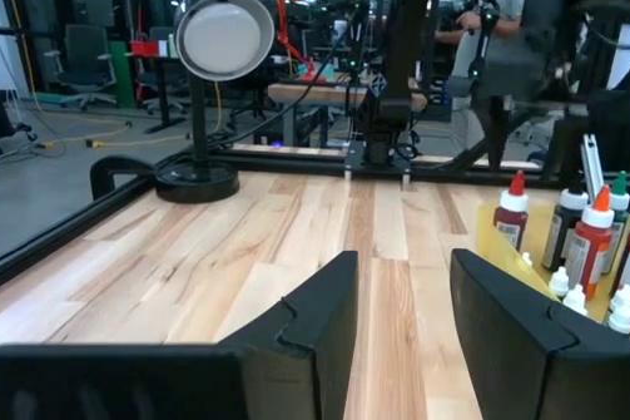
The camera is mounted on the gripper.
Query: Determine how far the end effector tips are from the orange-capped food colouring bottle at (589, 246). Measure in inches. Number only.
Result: 14.5
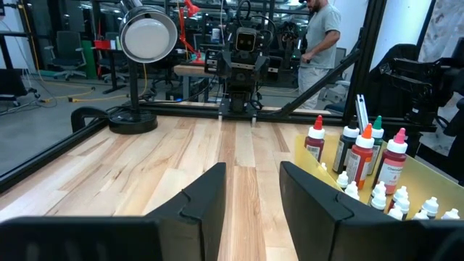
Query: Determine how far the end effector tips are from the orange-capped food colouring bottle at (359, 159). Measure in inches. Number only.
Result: 14.5
